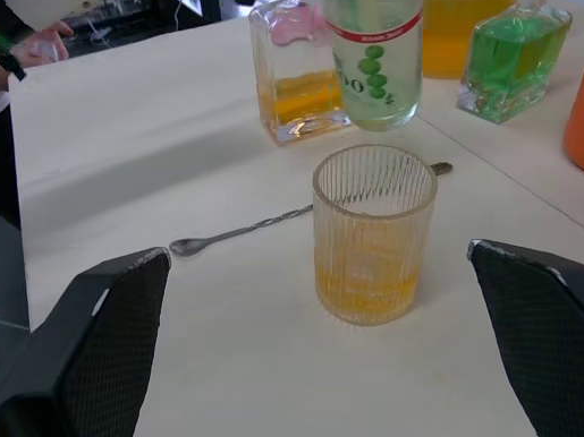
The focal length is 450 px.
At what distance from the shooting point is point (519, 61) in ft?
1.402

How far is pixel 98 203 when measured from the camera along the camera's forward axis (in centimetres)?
39.2

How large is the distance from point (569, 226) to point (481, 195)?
0.069m

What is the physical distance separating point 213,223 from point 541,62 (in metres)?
0.365

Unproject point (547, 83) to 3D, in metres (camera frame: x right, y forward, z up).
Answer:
(0.275, 0.490, 0.146)

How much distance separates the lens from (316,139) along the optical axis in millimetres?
457

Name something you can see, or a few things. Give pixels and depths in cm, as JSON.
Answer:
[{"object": "small green bottle", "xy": [513, 46], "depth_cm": 42.1}]

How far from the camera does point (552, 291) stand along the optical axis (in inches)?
2.93

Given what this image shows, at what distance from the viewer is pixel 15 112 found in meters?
0.519

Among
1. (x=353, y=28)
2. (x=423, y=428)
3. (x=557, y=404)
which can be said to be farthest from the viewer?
(x=353, y=28)

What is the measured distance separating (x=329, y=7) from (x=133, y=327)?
1.104 feet

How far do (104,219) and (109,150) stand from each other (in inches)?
4.31

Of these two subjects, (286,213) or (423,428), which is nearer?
(423,428)

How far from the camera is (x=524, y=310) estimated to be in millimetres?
83

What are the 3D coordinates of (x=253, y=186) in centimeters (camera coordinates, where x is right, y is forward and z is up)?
(-3.5, 40.2, 2.9)

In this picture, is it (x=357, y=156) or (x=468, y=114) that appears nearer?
(x=357, y=156)

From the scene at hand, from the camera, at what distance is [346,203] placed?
0.294m

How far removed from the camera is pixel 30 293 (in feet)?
1.035
